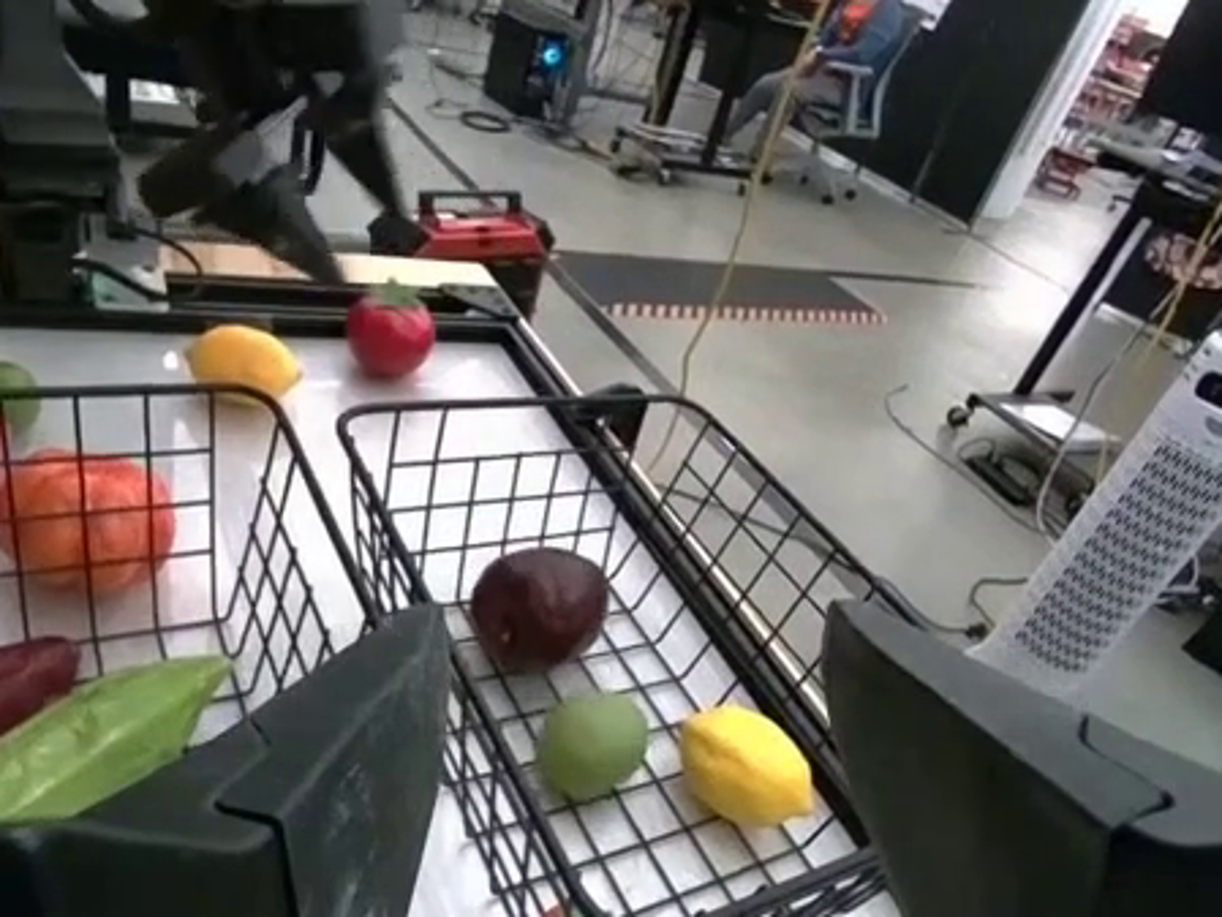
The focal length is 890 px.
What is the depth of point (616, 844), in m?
0.422
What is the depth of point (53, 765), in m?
0.309
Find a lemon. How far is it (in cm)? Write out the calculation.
Position in the image: (747, 771)
Endpoints: (731, 706), (761, 825)
Size in the image = √((761 − 731)² + (825 − 706)²) = 123 px
Real size ≈ 5.8 cm
Distance = focal length × real size ÷ size in the image = 890 × 5.8 ÷ 123 = 42.0 cm
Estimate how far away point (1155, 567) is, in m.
1.416
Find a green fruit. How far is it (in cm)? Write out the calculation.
Position in the image: (594, 725)
Endpoints: (540, 746), (646, 746)
Size in the image = 646 − 540 = 106 px
Real size ≈ 5.2 cm
Distance = focal length × real size ÷ size in the image = 890 × 5.2 ÷ 106 = 43.7 cm
